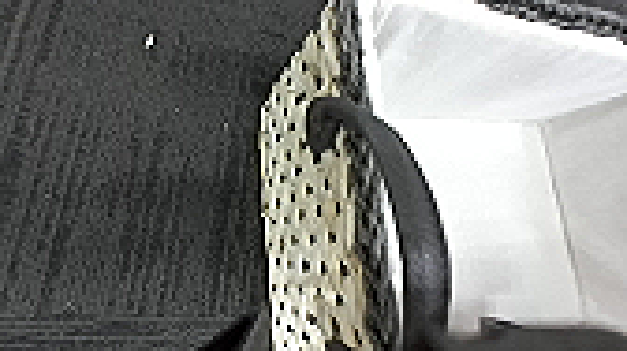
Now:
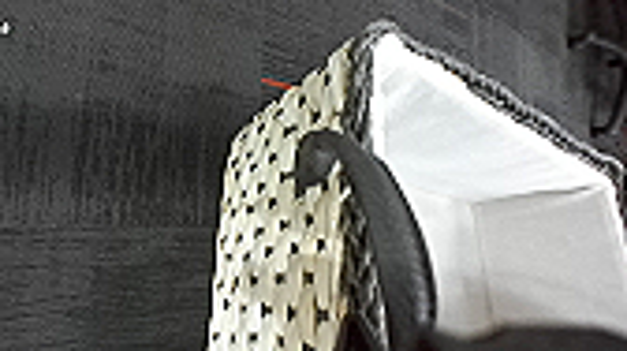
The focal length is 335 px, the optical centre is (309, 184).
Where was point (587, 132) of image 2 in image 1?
out of view
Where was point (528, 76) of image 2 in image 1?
out of view
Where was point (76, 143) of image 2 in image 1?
[218, 192]
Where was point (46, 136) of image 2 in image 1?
[182, 181]
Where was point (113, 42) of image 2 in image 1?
[270, 60]
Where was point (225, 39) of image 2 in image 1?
hidden
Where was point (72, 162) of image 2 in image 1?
[211, 219]
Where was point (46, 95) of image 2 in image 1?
[187, 125]
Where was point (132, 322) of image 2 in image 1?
out of view
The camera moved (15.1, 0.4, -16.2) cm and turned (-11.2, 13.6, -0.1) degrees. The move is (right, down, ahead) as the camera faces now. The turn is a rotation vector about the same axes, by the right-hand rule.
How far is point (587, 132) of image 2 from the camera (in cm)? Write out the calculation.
In image 1: out of view, so can't triangulate
Depth ≈ 143.6 cm
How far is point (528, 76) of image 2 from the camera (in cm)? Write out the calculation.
In image 1: out of view, so can't triangulate
Depth ≈ 113.4 cm
